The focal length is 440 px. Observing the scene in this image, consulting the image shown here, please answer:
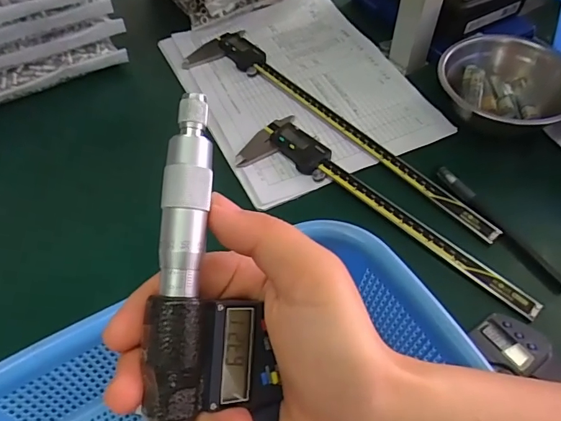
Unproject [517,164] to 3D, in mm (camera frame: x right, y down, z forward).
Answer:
(241, -47, 450)

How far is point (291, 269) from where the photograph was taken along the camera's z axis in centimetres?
15.5

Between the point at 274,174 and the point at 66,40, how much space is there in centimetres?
28.0

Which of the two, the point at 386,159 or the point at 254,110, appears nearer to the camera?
the point at 386,159

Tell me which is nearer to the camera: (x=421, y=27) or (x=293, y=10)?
(x=421, y=27)

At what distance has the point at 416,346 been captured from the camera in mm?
277

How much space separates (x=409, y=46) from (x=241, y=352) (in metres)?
0.401

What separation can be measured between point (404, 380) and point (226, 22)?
0.502 meters

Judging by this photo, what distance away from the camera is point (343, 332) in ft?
0.475

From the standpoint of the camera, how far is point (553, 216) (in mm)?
459

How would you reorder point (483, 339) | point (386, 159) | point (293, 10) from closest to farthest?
point (483, 339) < point (386, 159) < point (293, 10)

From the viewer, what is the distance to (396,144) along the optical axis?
426 mm

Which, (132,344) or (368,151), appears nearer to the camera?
(132,344)

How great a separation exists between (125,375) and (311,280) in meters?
0.071

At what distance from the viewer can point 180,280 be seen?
0.518 ft

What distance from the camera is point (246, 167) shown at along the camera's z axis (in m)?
0.418

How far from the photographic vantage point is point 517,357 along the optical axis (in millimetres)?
287

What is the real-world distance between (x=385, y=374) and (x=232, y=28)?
488 mm

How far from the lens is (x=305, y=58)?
50.6 centimetres

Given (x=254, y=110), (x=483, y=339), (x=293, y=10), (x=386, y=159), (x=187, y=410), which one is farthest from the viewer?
(x=293, y=10)

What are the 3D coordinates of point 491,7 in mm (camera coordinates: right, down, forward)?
(213, -205, 446)

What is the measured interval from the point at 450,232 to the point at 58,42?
44.5 centimetres

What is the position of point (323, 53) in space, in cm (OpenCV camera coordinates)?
(4.9, -18.2, 51.0)
